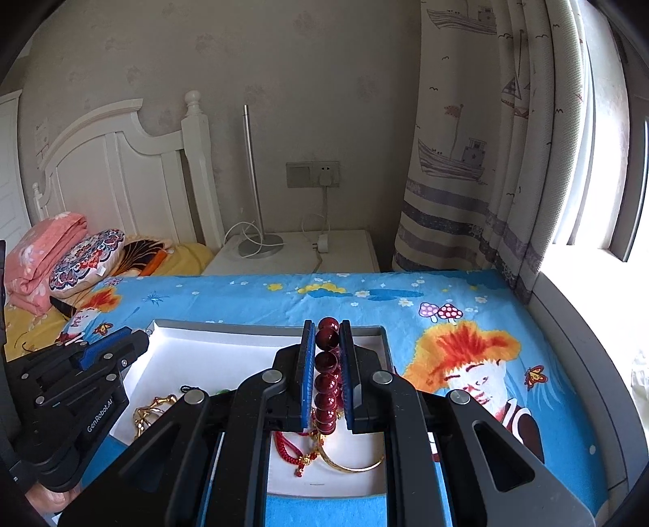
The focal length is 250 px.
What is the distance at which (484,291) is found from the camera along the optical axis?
343 millimetres

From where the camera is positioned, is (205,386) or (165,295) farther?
(165,295)

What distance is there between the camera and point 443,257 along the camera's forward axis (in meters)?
0.544

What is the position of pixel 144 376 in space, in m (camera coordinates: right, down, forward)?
(-0.221, 0.132, 0.223)

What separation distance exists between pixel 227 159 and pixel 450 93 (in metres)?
0.723

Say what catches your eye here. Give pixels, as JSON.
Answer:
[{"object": "dark red bead bracelet", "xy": [328, 379]}]

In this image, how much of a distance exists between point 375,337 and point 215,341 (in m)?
0.189

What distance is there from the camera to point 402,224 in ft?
2.043

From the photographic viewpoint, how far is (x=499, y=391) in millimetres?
197

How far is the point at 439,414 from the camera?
0.060 meters

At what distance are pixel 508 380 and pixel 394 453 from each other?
264mm

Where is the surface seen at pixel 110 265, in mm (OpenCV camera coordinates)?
(-706, -9, 596)

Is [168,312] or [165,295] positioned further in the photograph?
[165,295]

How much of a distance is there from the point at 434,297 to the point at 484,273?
13.4 centimetres

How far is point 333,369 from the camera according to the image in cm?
11.5

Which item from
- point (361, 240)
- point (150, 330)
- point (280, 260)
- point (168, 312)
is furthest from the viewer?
point (361, 240)

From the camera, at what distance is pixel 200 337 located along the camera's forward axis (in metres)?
0.275

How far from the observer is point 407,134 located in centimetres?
71.3
